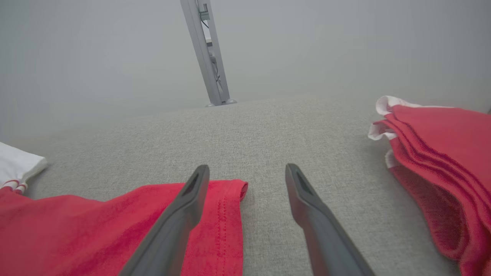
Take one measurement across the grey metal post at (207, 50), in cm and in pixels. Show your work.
Physical size ~ 7.2 cm
Edges: (195, 54), (219, 48)
Size in the image = sqrt((219 - 195)**2 + (54 - 48)**2) = 25 px
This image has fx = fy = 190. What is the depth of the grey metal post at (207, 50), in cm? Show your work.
Distance = focal length * physical size / size in the image = 190 * 7.2 / 25 = 54.7 cm
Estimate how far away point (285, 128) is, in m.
0.247
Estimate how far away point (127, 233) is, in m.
0.140
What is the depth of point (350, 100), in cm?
28.5
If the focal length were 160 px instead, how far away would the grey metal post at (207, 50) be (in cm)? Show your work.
Distance = focal length * physical size / size in the image = 160 * 7.2 / 25 = 46.1 cm
